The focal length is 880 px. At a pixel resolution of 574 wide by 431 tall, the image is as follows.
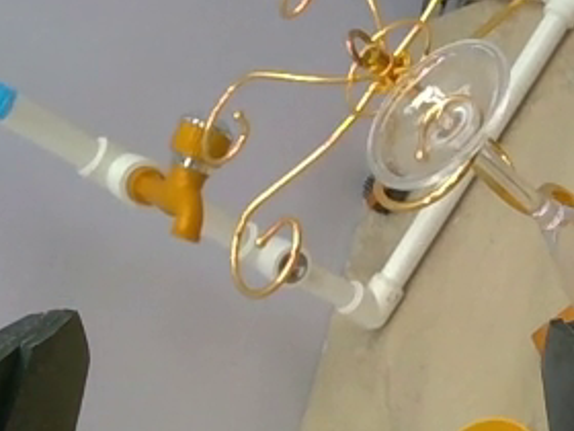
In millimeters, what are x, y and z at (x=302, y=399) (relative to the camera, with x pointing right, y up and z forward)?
(17, -178, 864)

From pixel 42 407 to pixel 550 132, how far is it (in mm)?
716

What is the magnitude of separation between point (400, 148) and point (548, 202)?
0.077m

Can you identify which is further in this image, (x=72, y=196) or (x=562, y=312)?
(x=72, y=196)

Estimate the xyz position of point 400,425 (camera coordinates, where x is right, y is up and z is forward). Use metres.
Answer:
(0.099, -0.180, 0.756)

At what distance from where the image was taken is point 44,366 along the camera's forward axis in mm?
134

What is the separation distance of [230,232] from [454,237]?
8.60 inches

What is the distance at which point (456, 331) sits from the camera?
760 mm

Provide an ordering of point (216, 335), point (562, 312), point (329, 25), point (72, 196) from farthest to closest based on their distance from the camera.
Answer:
point (329, 25) → point (216, 335) → point (72, 196) → point (562, 312)

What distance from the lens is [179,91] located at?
32.56 inches

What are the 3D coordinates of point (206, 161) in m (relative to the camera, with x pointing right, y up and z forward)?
(-0.052, 0.036, 0.589)

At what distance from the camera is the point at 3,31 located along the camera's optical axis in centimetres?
73.0

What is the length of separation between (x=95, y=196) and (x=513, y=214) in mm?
365

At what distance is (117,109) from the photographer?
786 mm

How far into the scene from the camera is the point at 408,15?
1045mm

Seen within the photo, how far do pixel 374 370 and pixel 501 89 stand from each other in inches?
20.79

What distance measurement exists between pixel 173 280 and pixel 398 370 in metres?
0.218

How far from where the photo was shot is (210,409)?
802 millimetres

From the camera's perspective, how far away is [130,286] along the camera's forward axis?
2.542ft

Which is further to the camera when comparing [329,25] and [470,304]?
[329,25]

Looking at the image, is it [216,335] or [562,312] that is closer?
[562,312]

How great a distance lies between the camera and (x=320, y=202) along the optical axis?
0.923 metres

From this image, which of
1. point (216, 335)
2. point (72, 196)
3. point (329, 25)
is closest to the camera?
point (72, 196)
